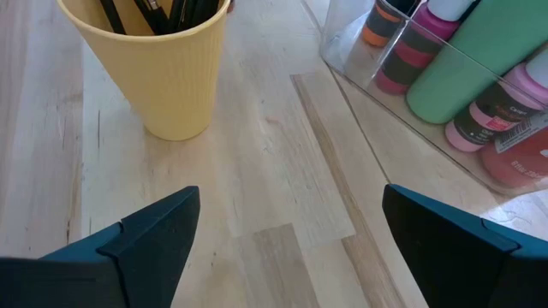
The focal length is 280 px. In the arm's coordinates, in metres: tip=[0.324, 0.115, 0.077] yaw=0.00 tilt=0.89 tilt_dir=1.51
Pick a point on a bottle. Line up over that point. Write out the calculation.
Bottle: pixel (503, 107)
Going straight down, the gripper lands at: (278, 248)
Error right in the picture ≈ 0.162 m
Error up in the picture ≈ 0.093 m
Picture right, in the arm's axes = (cos(yaw), sin(yaw)) = (cos(0.00), sin(0.00)) = (1.000, 0.000)
Picture up, in the arm's axes = (-sin(yaw), cos(yaw)) = (0.000, 1.000)
Move = error right × picture right + error up × picture up = 0.162 × (1.000, 0.000) + 0.093 × (0.000, 1.000) = (0.162, 0.093) m
New position = tip + move = (0.324, 0.115) + (0.162, 0.093) = (0.486, 0.208) m
Distance to move = √(0.162² + 0.093²) = 0.187 m
Lined up before moving (within 0.02 m)? 0.187 ≥ 0.02, so no
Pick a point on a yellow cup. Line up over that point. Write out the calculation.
Yellow cup: pixel (163, 67)
Going straight down, the gripper lands at: (278, 248)
Error right in the picture ≈ -0.066 m
Error up in the picture ≈ 0.068 m
Picture right, in the arm's axes = (cos(yaw), sin(yaw)) = (cos(0.00), sin(0.00)) = (1.000, 0.000)
Picture up, in the arm's axes = (-sin(yaw), cos(yaw)) = (0.000, 1.000)
Move = error right × picture right + error up × picture up = -0.066 × (1.000, 0.000) + 0.068 × (0.000, 1.000) = (-0.066, 0.068) m
New position = tip + move = (0.324, 0.115) + (-0.066, 0.068) = (0.258, 0.183) m
Distance to move = √((-0.066)² + 0.068²) = 0.095 m
Lined up before moving (within 0.02 m)? 0.095 ≥ 0.02, so no
